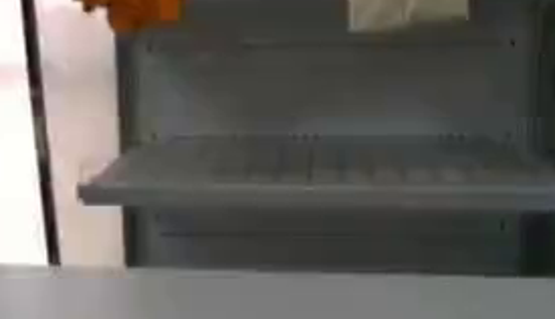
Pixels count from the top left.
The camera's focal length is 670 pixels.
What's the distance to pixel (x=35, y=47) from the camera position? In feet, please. roughly 4 feet
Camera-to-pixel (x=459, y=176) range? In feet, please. roughly 4 feet
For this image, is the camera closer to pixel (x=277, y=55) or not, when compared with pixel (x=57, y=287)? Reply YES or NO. NO
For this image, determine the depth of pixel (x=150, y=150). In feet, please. roughly 5 feet
